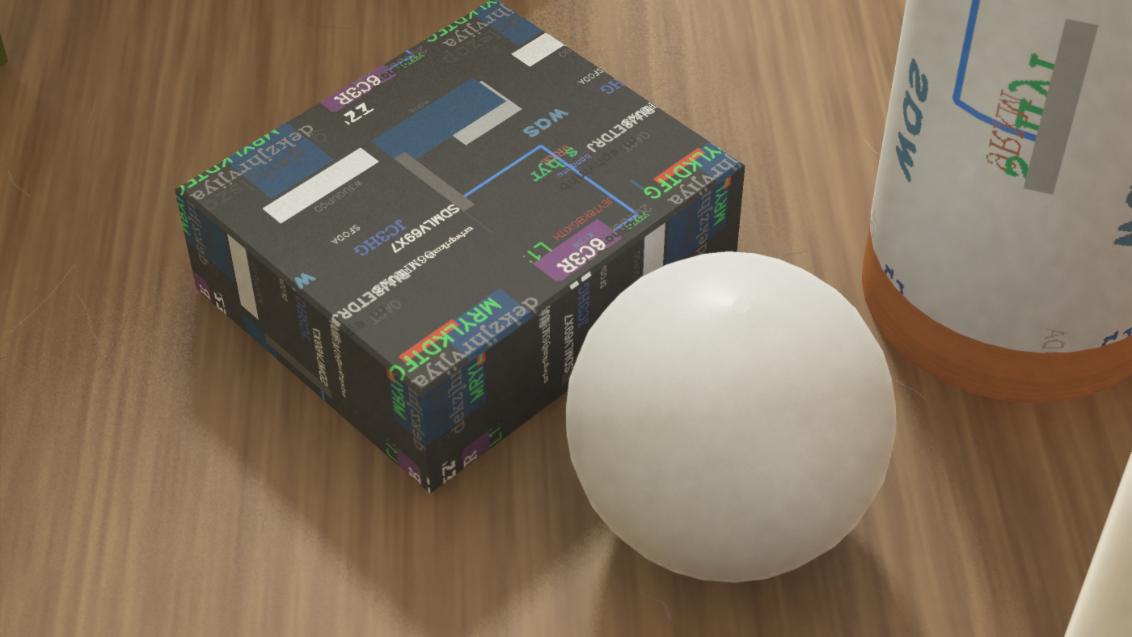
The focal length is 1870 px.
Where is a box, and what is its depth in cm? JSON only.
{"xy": [454, 233], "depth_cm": 35.1}
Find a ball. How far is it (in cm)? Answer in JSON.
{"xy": [731, 416], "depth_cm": 29.5}
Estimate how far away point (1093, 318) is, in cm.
34.5
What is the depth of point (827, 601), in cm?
33.2
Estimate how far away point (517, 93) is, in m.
0.378
